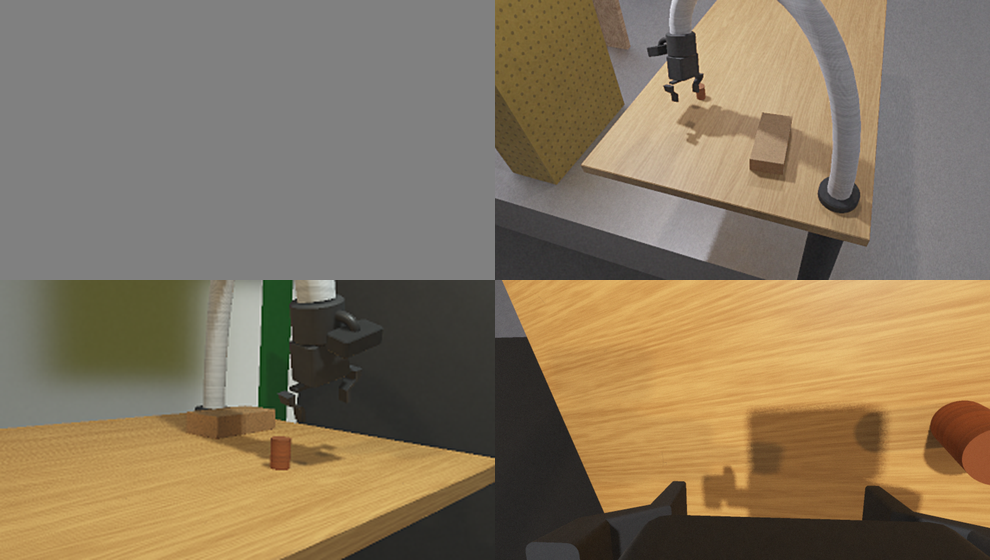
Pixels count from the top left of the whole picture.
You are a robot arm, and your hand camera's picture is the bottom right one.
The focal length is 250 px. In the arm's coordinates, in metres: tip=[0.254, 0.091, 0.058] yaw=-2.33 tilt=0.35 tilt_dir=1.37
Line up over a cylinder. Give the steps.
Cylinder: pixel (965, 436)
Going straight down, the gripper lands at: (796, 439)
Offset right in the picture ≈ 0.076 m
Offset up in the picture ≈ 0.028 m
Picture right, in the arm's axes = (cos(yaw), sin(yaw)) = (cos(-2.33), sin(-2.33)) = (-0.688, -0.725)
Picture up, in the arm's axes = (-sin(yaw), cos(yaw)) = (0.725, -0.688)
Move = offset right × picture right + offset up × picture up = 0.076 × (-0.688, -0.725) + 0.028 × (0.725, -0.688) = (-0.032, -0.074) m
Target = tip + move = (0.254, 0.091) + (-0.032, -0.074) = (0.222, 0.017) m
Distance to move = √((-0.032)² + (-0.074)²) = 0.081 m
Lined up already (within 0.02 m)? 0.081 ≥ 0.02, so no
